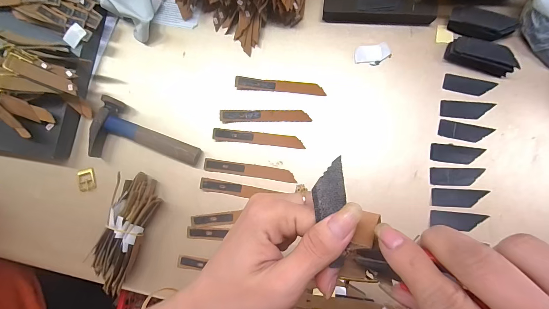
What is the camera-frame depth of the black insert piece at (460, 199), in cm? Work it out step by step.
Opposite edges: (431, 190), (489, 192)
Actual size across the line of sight ≈ 7.5 cm
Size in the image = sqrt((489 - 431)^2 + (192 - 190)^2) = 58 px
Focal length ≈ 280 px
Distance = focal length * actual size / size in the image = 280 * 7.5 / 58 = 36.2 cm
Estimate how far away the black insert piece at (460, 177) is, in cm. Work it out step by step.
Opposite edges: (429, 170), (484, 171)
Actual size across the line of sight ≈ 7.2 cm
Size in the image = sqrt((484 - 429)^2 + (171 - 170)^2) = 55 px
Distance = focal length * actual size / size in the image = 280 * 7.2 / 55 = 36.7 cm
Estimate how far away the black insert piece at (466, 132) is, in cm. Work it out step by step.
Opposite edges: (439, 120), (494, 131)
Actual size across the line of sight ≈ 7.5 cm
Size in the image = sqrt((494 - 439)^2 + (131 - 120)^2) = 56 px
Distance = focal length * actual size / size in the image = 280 * 7.5 / 56 = 37.5 cm
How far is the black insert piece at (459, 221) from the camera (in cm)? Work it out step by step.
Opposite edges: (430, 212), (488, 217)
Actual size across the line of sight ≈ 7.5 cm
Size in the image = sqrt((488 - 430)^2 + (217 - 212)^2) = 58 px
Distance = focal length * actual size / size in the image = 280 * 7.5 / 58 = 36.2 cm
